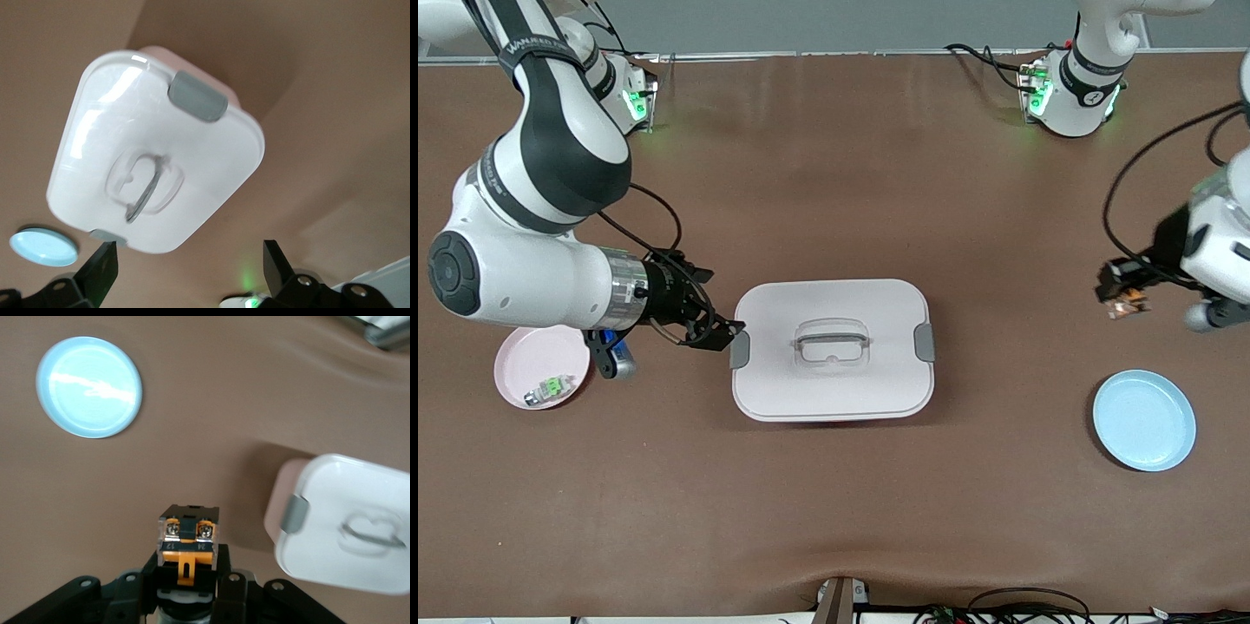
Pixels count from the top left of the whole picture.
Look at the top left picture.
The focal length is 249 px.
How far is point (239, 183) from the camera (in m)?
0.35
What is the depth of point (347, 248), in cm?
70.3
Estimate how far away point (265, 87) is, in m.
0.42
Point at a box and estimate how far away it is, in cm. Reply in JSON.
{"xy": [115, 128], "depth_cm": 29.8}
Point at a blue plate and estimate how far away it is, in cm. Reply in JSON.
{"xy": [44, 246], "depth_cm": 74.3}
